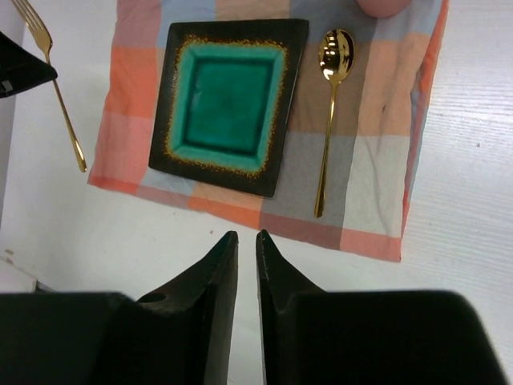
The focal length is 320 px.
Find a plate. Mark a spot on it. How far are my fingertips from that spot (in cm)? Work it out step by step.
Where the fingertips would meet: pixel (246, 236), depth ≈ 14.9 cm
Plate: pixel (230, 71), depth ≈ 41.1 cm
Forward = object depth - fingertip depth = 41.1 - 14.9 = 26.2 cm
Right of the fingertips ≈ -3.1 cm
Down from the fingertips ≈ -17.9 cm
Total distance = √(forward² + right² + down²) = √(26.2² + (-3.1)² + (-17.9)²) = 31.9 cm
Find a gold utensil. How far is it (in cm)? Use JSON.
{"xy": [29, 15], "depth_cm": 37.7}
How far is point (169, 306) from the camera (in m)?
0.066
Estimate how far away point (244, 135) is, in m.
0.402
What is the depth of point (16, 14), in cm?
63.8
